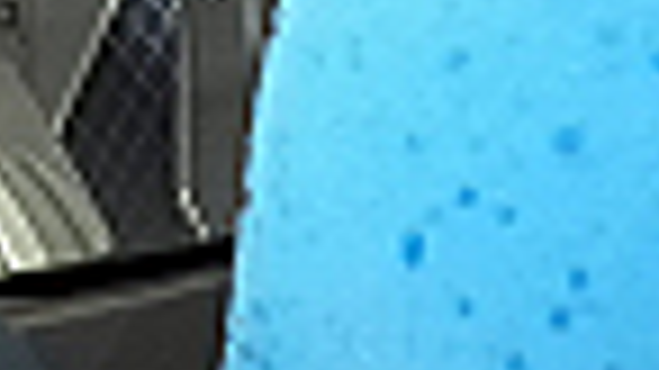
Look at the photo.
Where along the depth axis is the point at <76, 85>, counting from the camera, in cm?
119.8 cm
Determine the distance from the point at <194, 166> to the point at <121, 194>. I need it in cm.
47.7 cm
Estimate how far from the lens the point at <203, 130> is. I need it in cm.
70.1 cm
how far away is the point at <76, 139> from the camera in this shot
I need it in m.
1.205 m
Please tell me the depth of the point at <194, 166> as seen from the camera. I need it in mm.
708 mm
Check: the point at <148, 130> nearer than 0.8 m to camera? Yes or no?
no
